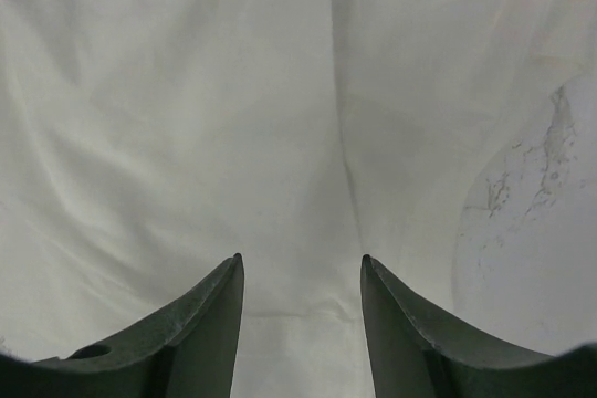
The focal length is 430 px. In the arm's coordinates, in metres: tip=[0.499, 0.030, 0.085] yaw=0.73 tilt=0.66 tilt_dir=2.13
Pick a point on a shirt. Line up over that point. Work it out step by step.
Shirt: pixel (231, 129)
Spot straight below the gripper: (283, 221)
Error right in the image ≈ -0.024 m
Error up in the image ≈ 0.045 m
Image right, in the arm's axes = (cos(yaw), sin(yaw)) = (cos(0.73), sin(0.73)) = (0.745, 0.667)
Image up, in the arm's axes = (-sin(yaw), cos(yaw)) = (-0.667, 0.745)
Move = error right × image right + error up × image up = -0.024 × (0.745, 0.667) + 0.045 × (-0.667, 0.745) = (-0.048, 0.018) m
Target = tip + move = (0.499, 0.030) + (-0.048, 0.018) = (0.451, 0.048) m
Length of the move = √((-0.048)² + 0.018²) = 0.051 m
Lined up before moving (within 0.02 m)? 0.051 ≥ 0.02, so no
